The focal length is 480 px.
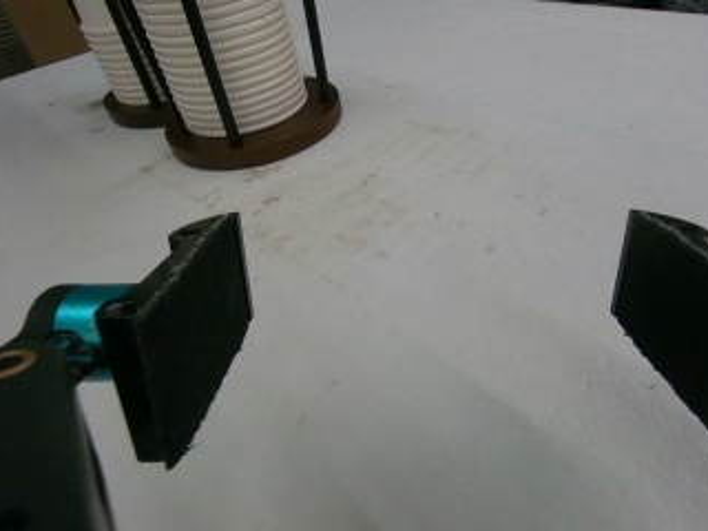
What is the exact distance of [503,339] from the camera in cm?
15.0

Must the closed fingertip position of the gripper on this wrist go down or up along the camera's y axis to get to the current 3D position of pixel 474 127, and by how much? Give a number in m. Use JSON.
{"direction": "up", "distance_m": 0.083}

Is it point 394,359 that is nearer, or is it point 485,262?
point 394,359

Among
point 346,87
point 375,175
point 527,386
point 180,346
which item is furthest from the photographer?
point 346,87

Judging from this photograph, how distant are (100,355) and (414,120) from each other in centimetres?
23.7

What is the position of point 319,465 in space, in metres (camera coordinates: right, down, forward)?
(-0.009, 0.054, 0.131)

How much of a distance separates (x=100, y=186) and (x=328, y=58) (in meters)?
0.203

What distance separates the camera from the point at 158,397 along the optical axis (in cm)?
7.3

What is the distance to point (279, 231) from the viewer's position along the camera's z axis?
217 millimetres

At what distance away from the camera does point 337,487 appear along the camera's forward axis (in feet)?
0.412

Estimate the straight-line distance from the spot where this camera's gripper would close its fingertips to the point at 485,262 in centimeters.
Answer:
7.4

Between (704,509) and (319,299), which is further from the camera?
(319,299)

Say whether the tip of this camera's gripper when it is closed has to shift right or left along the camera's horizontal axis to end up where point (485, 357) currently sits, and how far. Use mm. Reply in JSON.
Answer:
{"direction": "right", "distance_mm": 23}

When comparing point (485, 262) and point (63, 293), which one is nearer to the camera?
point (63, 293)

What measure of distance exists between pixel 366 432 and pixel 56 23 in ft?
5.703

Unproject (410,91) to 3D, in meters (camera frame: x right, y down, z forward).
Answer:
(0.037, -0.113, 0.311)

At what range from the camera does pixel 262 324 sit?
0.577 feet

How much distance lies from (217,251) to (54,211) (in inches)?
8.70

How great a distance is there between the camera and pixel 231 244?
10.3 cm

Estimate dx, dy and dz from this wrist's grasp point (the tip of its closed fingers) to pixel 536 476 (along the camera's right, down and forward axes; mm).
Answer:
(28, 47, 5)

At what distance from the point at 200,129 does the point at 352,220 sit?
12.2 centimetres

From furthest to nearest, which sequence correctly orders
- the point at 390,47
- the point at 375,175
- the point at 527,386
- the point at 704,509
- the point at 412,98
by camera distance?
the point at 390,47, the point at 412,98, the point at 375,175, the point at 527,386, the point at 704,509

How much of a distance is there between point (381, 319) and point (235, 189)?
0.126 m

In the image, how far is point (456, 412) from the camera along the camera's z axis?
13.5cm

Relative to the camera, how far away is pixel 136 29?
0.890 ft

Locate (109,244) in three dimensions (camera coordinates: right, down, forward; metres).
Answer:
(-0.114, -0.010, 0.235)

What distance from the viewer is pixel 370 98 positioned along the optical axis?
1.028 ft
